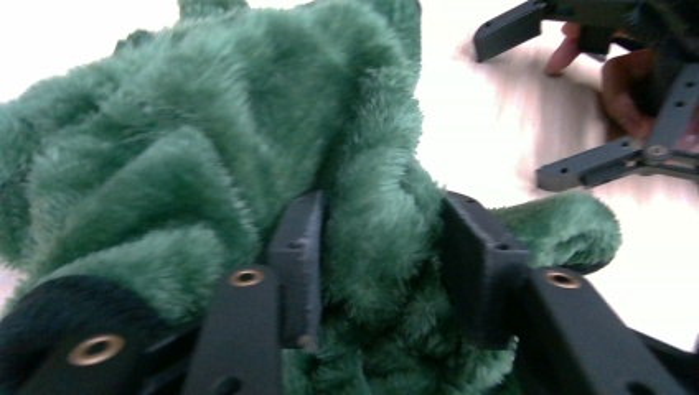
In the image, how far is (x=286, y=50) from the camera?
3.90 inches

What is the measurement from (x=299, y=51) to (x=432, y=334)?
8.4 cm

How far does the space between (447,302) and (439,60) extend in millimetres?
178

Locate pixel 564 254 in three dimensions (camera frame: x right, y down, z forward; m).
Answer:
(0.059, 0.016, 0.098)

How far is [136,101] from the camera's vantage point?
8.2cm

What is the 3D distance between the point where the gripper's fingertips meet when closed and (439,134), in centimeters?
9.8

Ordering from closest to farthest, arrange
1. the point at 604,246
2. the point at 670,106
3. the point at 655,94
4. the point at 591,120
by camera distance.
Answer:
the point at 604,246
the point at 670,106
the point at 655,94
the point at 591,120

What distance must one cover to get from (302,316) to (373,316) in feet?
0.076

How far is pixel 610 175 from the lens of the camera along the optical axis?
6.77 inches

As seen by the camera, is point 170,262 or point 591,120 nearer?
point 170,262

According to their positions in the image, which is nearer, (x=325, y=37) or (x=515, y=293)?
(x=515, y=293)

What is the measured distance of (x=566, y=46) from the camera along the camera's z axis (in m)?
0.224

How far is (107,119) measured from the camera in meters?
0.082

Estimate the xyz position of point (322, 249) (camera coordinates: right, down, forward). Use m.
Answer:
(-0.007, 0.013, 0.092)

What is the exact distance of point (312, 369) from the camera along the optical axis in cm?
8.8

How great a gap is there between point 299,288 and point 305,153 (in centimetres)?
3.7

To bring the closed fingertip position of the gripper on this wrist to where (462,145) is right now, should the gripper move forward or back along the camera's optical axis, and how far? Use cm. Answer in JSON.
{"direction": "forward", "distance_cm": 8.0}

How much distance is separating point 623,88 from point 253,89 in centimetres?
21.8

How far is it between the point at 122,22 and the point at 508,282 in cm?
19.7

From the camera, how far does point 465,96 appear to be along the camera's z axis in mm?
215

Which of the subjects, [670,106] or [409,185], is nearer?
[409,185]

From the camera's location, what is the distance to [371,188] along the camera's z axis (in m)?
0.090

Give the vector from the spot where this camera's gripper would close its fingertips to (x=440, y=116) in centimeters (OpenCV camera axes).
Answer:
(4.2, -5.3, 8.7)

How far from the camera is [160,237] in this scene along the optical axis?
77 mm

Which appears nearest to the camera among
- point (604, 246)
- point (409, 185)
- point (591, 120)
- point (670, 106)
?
point (409, 185)

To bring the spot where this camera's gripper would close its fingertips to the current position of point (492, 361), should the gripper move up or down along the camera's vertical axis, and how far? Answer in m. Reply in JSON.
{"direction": "down", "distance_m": 0.030}

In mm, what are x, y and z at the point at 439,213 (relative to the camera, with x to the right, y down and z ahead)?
(24, 4, 97)
